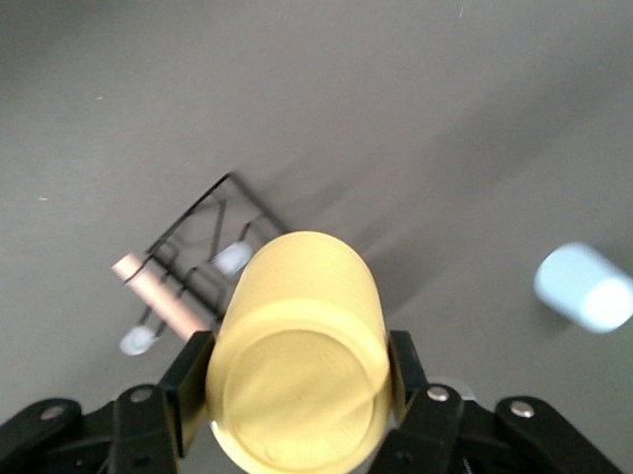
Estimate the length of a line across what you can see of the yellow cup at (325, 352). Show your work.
True size ≈ 5.3 cm
Endpoints: (212, 352), (387, 352)
Size in pixels = 387 - 212 = 175 px
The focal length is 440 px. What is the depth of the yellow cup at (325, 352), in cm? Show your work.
Distance from the camera = focal length · true size / size in pixels = 440 · 5.3 / 175 = 13.3 cm
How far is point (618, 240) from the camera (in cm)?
53.4
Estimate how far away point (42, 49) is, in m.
0.442
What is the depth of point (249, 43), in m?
0.453
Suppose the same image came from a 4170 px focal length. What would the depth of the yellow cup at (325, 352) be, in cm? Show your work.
Distance from the camera = focal length · true size / size in pixels = 4170 · 5.3 / 175 = 126.3 cm
